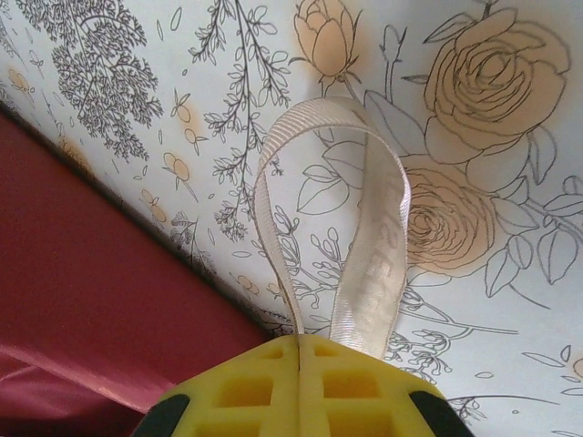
Q: distance between the surface at (332, 259) and the surface at (547, 341), in cm?
~7.2 centimetres
Find the depth of the surface at (117, 101). [cm]
~15.2 centimetres
Tell me if the surface at (403, 183) is farther away than the surface at (138, 231).
no
